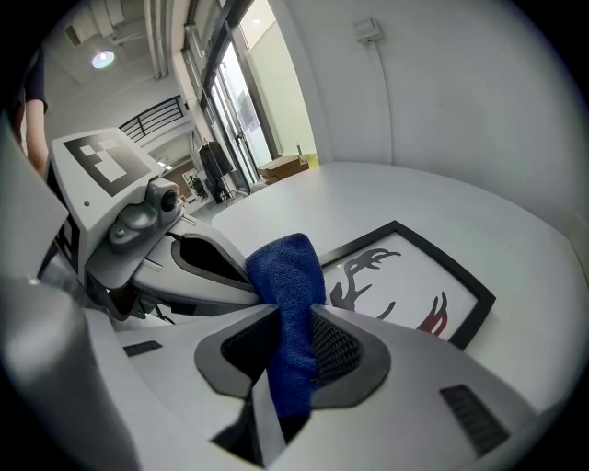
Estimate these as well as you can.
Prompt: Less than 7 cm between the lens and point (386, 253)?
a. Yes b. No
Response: b

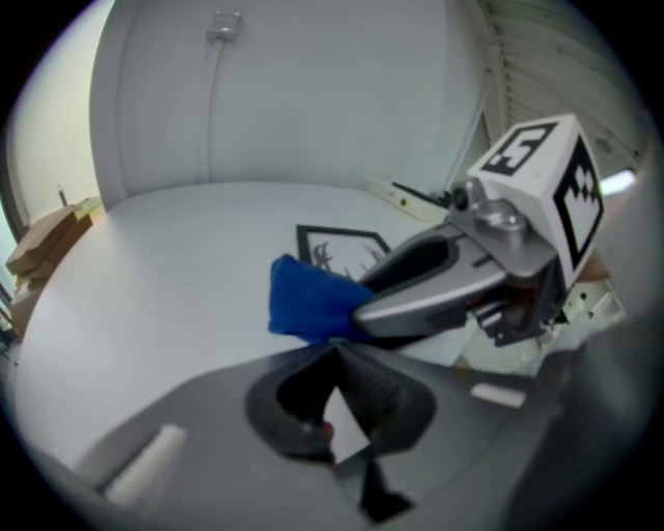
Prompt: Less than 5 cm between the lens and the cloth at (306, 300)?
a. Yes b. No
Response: b

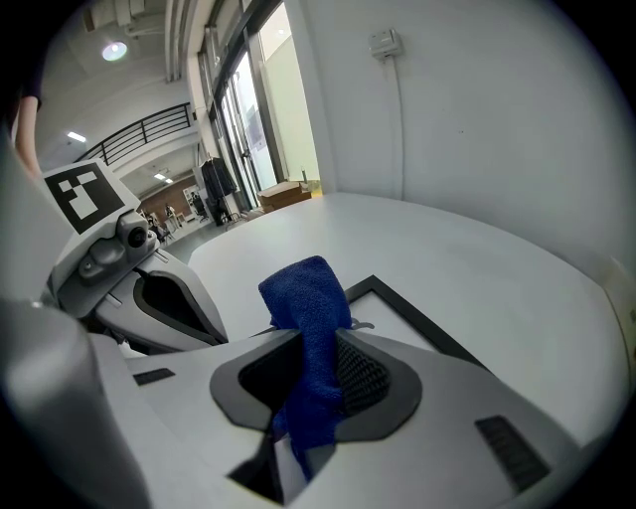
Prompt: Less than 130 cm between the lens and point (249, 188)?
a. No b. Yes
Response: a

